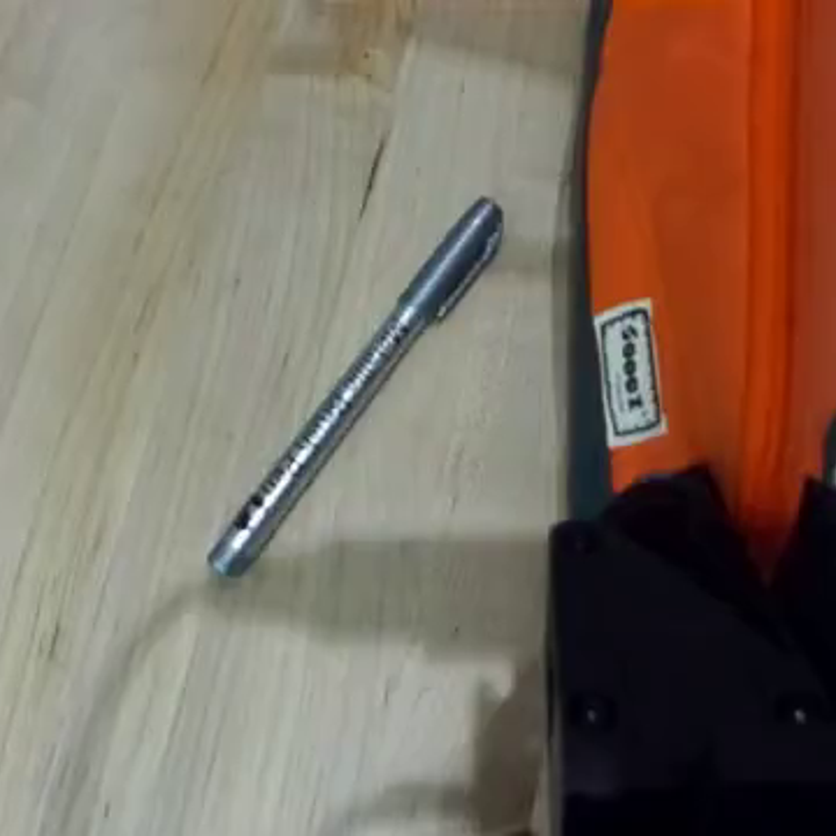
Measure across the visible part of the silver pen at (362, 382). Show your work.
Physical size ≈ 14.1 cm
Endpoints: (214, 571), (499, 209)
Size in the image = √((499 - 214)² + (571 - 209)²) = 461 px
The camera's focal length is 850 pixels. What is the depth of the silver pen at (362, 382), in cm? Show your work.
Distance = focal length × physical size / size in the image = 850 × 14.1 / 461 = 26.0 cm
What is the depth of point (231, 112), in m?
0.291
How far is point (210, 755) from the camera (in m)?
0.239
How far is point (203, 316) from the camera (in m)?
0.272
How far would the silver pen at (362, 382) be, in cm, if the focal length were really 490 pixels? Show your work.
Distance = focal length × physical size / size in the image = 490 × 14.1 / 461 = 15.0 cm
